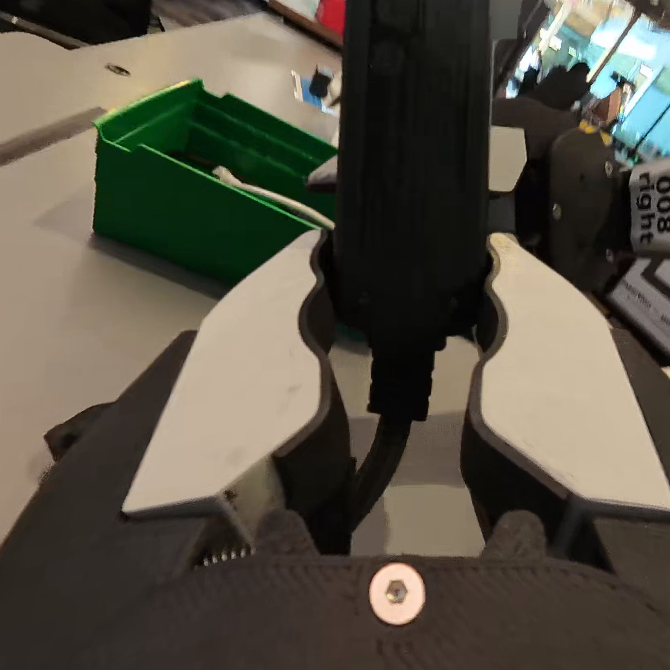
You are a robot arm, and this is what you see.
Need depth of the spot at 431,155 from the camera. [millimeters] 102
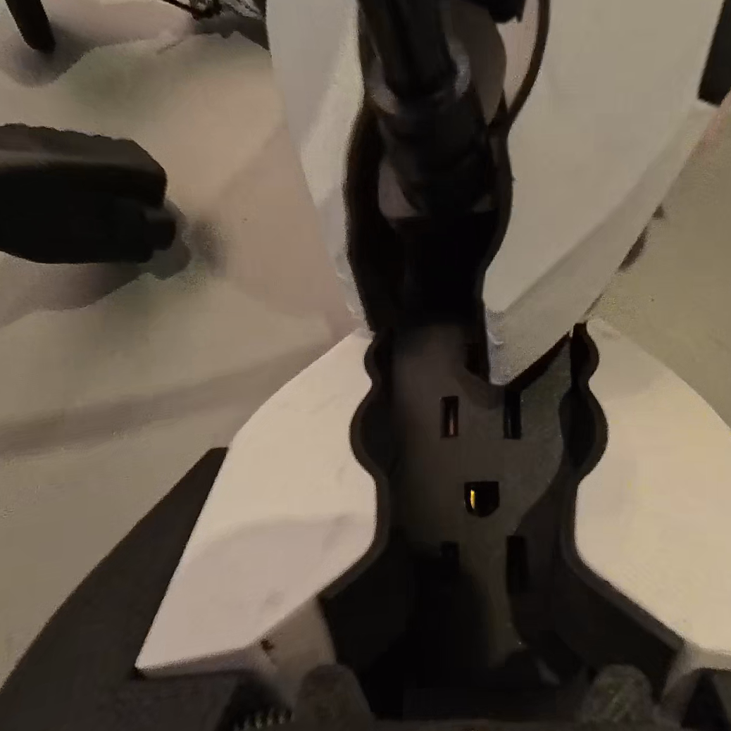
Need depth of the spot at 363,127 from the camera. [millimeters] 94
